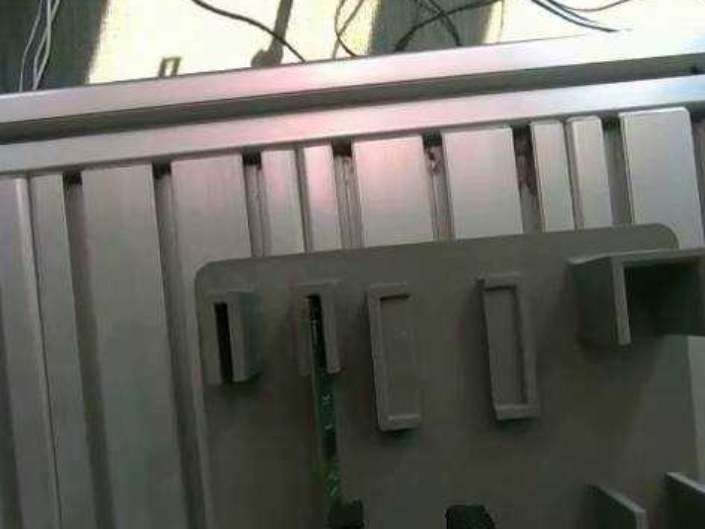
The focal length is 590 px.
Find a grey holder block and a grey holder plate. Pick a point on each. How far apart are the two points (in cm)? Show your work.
Grey holder block: pixel (647, 293), depth ≈ 24.8 cm
Grey holder plate: pixel (475, 396), depth ≈ 24.9 cm
Gap across the image ≈ 8.4 cm
Depth gap = 24.9 − 24.8 = 0.1 cm
Total distance = √(gap across the image² + depth gap²) = √(8.4² + 0.1²) = 8.4 cm
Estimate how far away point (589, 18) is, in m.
1.101
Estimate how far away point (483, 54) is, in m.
0.259
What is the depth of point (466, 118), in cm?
25.9
